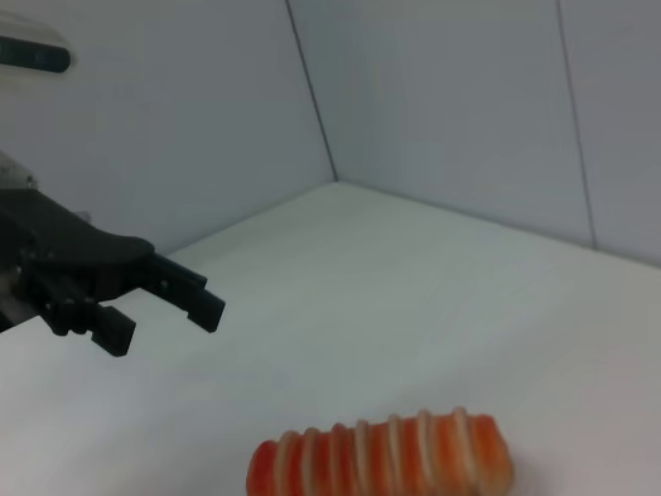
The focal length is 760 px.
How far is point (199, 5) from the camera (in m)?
0.857
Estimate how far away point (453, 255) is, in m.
0.689
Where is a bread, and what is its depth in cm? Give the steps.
Position in the image: (380, 470)
Edge pixels: (248, 494), (510, 454)
Span in pixels = sqrt((510 - 248)^2 + (494 - 454)^2) = 265 px
Actual span ≈ 14.3 cm
Distance = focal length * actual span / span in pixels = 760 * 14.3 / 265 = 41.0 cm
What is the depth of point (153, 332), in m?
0.734
